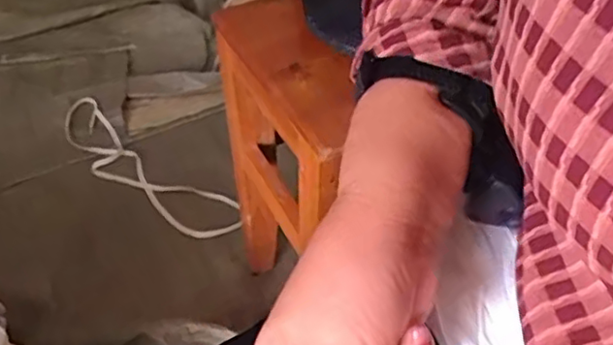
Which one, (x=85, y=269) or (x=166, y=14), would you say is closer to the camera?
(x=85, y=269)

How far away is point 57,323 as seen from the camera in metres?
0.862

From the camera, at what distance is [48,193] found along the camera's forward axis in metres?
1.067

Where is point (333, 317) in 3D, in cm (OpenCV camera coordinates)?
(1.1, 5.8, 26.4)

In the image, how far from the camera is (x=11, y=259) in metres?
0.956

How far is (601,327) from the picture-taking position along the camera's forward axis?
287mm

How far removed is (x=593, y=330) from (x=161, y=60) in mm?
1152

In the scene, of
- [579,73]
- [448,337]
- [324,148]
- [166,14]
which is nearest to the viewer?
[579,73]

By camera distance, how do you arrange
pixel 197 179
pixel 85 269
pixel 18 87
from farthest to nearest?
pixel 18 87 > pixel 197 179 > pixel 85 269

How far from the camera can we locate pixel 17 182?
3.574 feet

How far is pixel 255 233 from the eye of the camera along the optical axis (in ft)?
2.834

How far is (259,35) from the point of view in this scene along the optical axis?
0.631 metres

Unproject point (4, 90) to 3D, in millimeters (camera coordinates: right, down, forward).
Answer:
(-591, -160, 1282)

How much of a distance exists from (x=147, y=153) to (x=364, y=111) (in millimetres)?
866

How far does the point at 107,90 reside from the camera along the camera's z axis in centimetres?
126.0

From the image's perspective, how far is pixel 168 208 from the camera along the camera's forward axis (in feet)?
3.483

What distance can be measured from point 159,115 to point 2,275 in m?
0.423

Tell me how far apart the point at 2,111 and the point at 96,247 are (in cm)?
41.6

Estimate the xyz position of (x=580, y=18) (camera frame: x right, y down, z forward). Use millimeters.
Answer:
(96, -54, 229)

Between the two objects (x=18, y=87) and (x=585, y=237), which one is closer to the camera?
(x=585, y=237)

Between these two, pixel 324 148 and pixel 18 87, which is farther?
pixel 18 87

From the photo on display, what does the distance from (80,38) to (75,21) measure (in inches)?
2.91

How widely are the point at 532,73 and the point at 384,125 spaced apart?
0.081m
